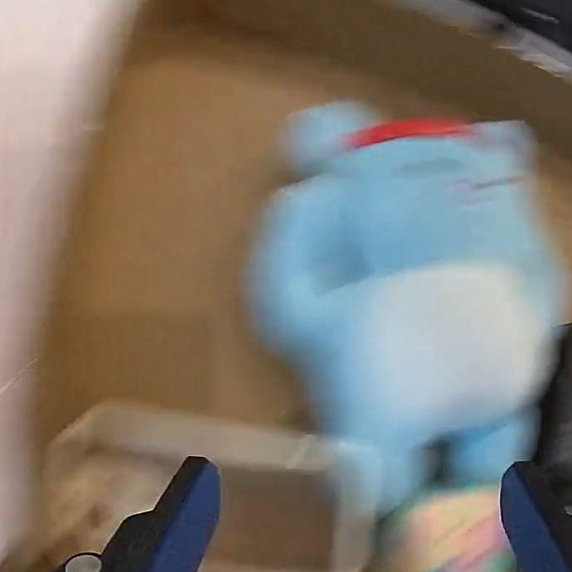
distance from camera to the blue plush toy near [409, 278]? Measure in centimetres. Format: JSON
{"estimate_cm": 22.5}

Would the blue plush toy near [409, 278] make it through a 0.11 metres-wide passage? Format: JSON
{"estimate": false}

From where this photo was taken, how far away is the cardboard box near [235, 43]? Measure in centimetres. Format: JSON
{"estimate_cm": 28.6}

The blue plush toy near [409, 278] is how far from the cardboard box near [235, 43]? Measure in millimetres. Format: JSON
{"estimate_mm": 201}

